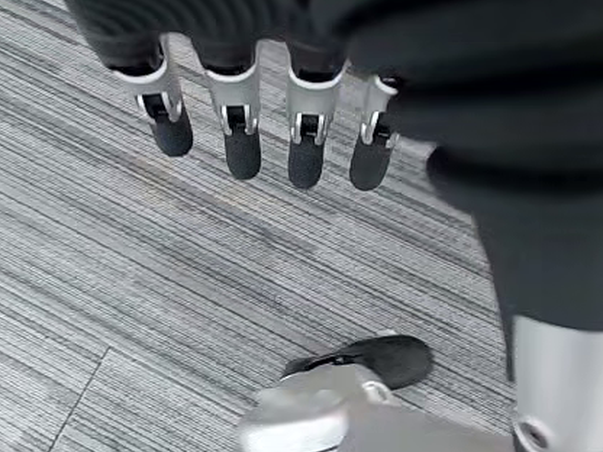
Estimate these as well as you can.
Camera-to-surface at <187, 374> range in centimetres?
57.2 centimetres
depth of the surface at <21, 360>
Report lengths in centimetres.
56.5 centimetres
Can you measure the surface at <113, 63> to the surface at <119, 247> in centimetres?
54.2 centimetres
